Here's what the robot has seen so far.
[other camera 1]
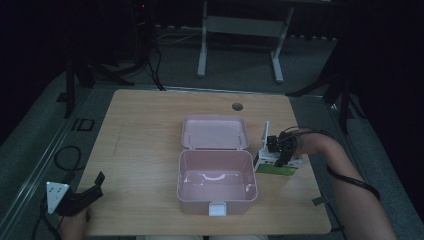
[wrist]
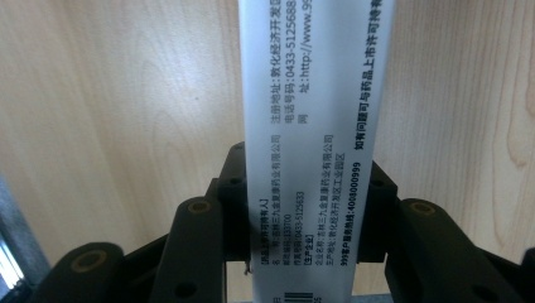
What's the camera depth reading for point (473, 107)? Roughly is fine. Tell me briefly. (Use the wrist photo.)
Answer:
Close to 16 centimetres.
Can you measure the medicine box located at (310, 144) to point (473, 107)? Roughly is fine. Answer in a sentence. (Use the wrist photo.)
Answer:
I'd say 15 centimetres.
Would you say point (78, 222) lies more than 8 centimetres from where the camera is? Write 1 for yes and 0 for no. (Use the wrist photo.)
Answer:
1
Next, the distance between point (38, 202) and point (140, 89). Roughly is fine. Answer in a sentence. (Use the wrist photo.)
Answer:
My estimate is 12 centimetres.
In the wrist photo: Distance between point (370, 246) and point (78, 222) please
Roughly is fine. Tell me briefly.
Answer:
Straight line: 22 centimetres.
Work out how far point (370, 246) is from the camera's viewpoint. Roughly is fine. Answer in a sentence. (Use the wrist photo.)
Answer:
It's about 8 centimetres away.
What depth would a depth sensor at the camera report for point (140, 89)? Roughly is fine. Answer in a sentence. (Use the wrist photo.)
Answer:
It's about 16 centimetres away.
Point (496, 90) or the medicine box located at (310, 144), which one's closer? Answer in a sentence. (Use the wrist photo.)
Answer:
The medicine box located at (310, 144) is in front.
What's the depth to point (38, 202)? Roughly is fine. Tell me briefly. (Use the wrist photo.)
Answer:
Maybe 20 centimetres.
